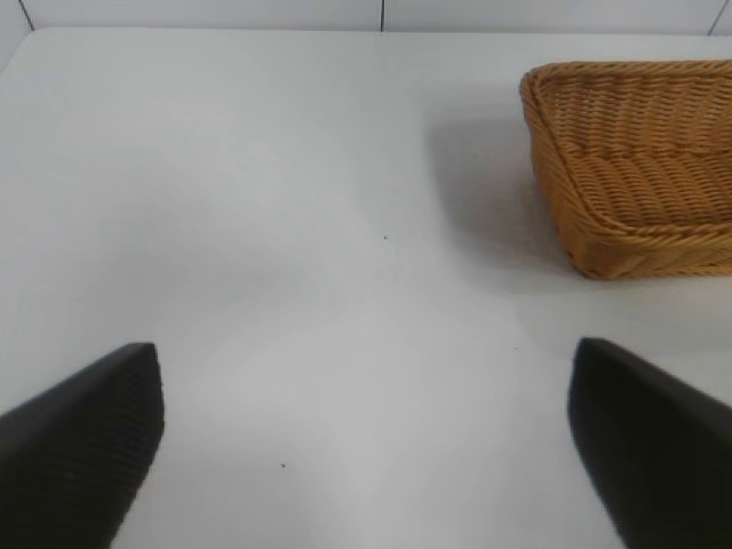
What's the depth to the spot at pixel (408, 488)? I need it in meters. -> approximately 0.358 m
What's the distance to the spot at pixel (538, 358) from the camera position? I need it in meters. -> approximately 0.420 m
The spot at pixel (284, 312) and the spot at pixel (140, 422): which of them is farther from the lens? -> the spot at pixel (284, 312)
